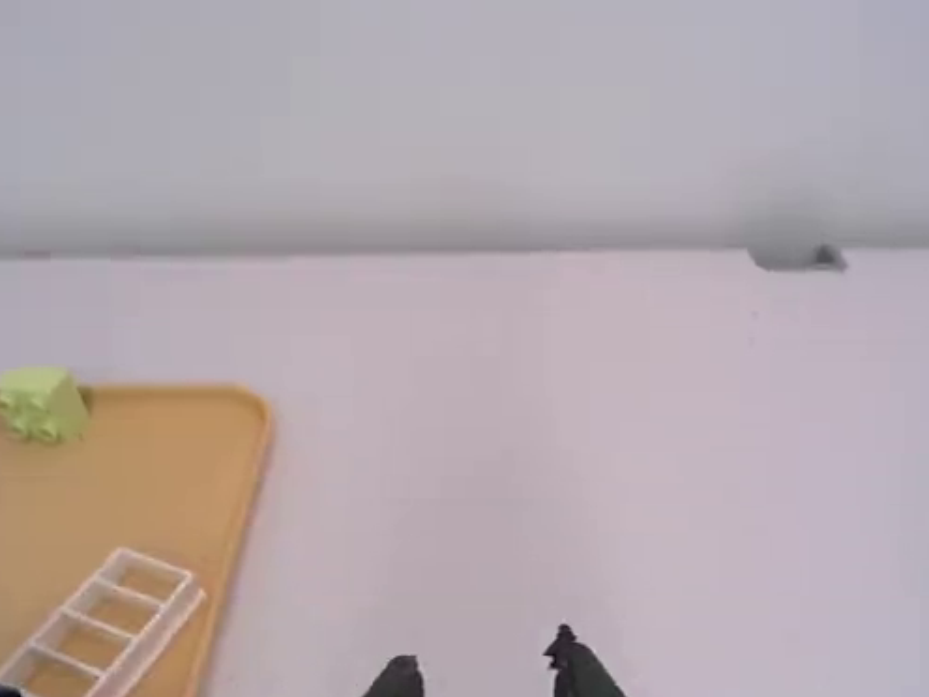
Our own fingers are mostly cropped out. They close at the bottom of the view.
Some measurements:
Question: Where does the pale green block at pixel x=40, y=401 sit laterally compared with the fingertips? I need it in centimetres. No need to be exact. Just the number. Count right as positive.
Answer: -22

Question: Advance the TCP 40 centimeters along its approach direction: would it remain short of the pale green block at pixel x=40, y=401? (yes/no)
Answer: no

